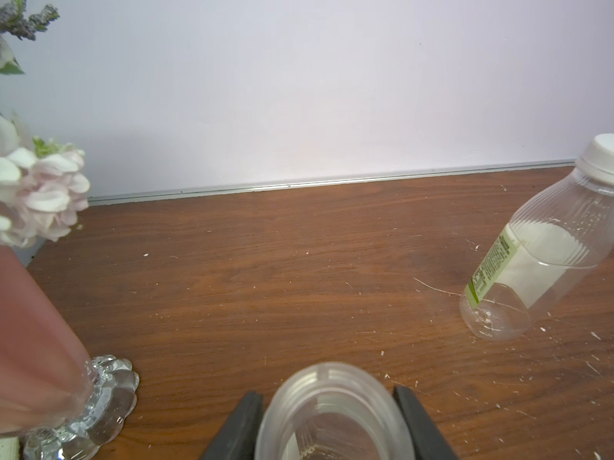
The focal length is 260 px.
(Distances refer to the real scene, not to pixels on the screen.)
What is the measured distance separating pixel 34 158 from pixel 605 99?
806 mm

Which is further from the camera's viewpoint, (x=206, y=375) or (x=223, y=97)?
(x=223, y=97)

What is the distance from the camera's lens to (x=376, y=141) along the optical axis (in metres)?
0.503

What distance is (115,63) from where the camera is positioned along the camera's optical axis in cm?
39.1

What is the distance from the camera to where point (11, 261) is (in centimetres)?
14.4

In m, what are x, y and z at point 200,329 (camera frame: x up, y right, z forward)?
(-0.109, -0.122, 0.295)

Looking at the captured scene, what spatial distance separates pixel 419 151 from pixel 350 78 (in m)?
0.199

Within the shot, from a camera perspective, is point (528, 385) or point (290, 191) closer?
point (528, 385)

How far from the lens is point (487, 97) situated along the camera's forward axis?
47.6 centimetres

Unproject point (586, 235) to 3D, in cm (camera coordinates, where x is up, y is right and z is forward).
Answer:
(-0.4, 21.2, 18.9)

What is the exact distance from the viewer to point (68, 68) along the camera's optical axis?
389mm

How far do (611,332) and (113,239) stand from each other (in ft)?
2.229

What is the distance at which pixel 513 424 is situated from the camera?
221mm

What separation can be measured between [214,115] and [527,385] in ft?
1.755

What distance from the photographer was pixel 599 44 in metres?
0.441

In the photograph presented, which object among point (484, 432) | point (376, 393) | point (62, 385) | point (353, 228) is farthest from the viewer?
point (353, 228)

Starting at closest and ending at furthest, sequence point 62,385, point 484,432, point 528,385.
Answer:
point 62,385 → point 484,432 → point 528,385

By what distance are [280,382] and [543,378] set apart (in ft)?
0.896

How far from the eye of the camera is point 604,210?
7.16 inches

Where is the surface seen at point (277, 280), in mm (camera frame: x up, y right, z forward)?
(-65, -39, 345)

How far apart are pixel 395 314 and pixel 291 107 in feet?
1.141

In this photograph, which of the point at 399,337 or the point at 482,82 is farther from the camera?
the point at 482,82

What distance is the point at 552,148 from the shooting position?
1.818 ft
